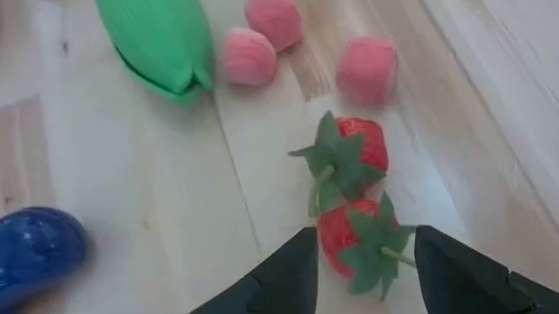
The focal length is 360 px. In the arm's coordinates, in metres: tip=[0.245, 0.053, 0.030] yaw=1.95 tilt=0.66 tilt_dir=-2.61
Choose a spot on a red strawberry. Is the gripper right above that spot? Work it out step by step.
Red strawberry: at (362, 236)
Spot straight below the gripper: (370, 248)
Gap right in the picture ≈ -0.003 m
Gap up in the picture ≈ 0.004 m
Picture right, in the arm's axes = (cos(yaw), sin(yaw)) = (cos(1.95), sin(1.95)) = (-0.370, 0.929)
Picture up, in the arm's axes = (-sin(yaw), cos(yaw)) = (-0.929, -0.370)
Move = gap right × picture right + gap up × picture up = -0.003 × (-0.370, 0.929) + 0.004 × (-0.929, -0.370) = (-0.003, -0.004) m
Target = tip + move = (0.245, 0.053) + (-0.003, -0.004) = (0.242, 0.049) m
Length of the move = √((-0.003)² + (-0.004)²) = 0.005 m
Lined up (within 0.02 m)? 0.005 < 0.02, so yes
